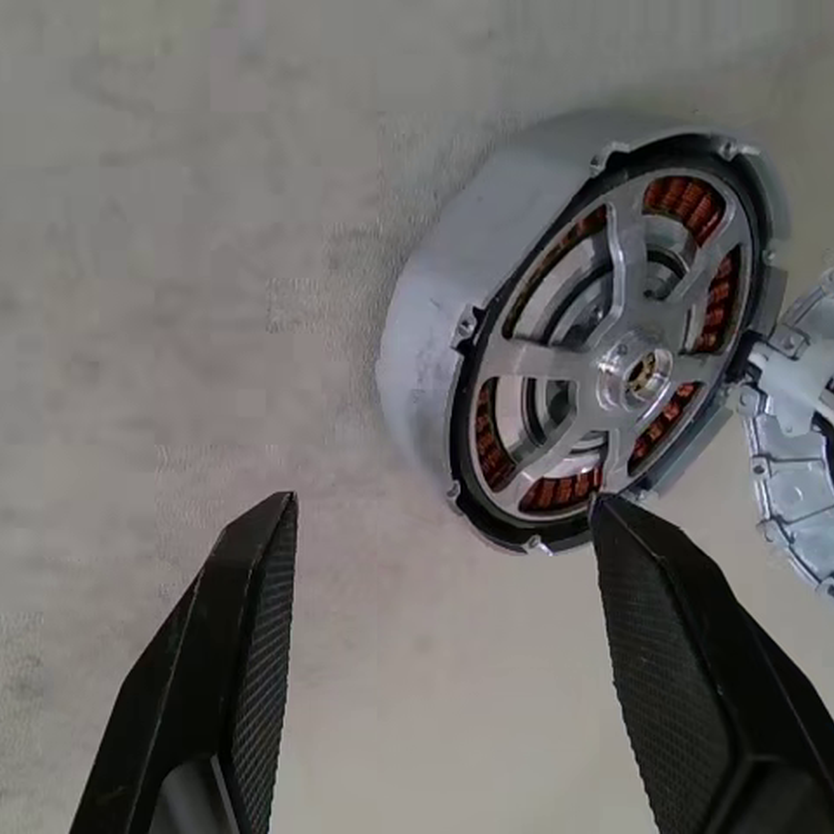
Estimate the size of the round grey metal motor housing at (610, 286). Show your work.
Real size ≈ 10.0 cm
Opposite edges: (436, 489), (737, 138)
Apparent size = sqrt((737 - 436)^2 + (489 - 138)^2) = 462 px
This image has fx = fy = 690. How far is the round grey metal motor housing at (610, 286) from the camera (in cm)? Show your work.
Depth = focal length * real size / apparent size = 690 * 10.0 / 462 = 14.9 cm
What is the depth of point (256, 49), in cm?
11.3
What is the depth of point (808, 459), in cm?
16.2
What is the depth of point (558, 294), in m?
0.144
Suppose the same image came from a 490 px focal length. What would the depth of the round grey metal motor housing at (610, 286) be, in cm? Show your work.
Depth = focal length * real size / apparent size = 490 * 10.0 / 462 = 10.6 cm
